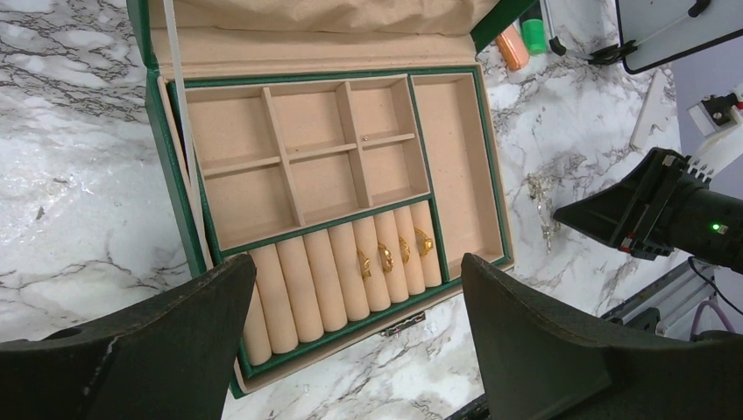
what's the forward distance to the box at x=349, y=188 from the fingertips along the gripper's axis 9.1 cm
Which direction and how far sideways to align the fingertips with the box at x=349, y=188? 0.9 cm to the left
How far forward, along the gripper's axis, is the lid at x=244, y=37 from the tips of the jaws? 11.9 cm
left or right of the jaws: the lid at x=244, y=37 left
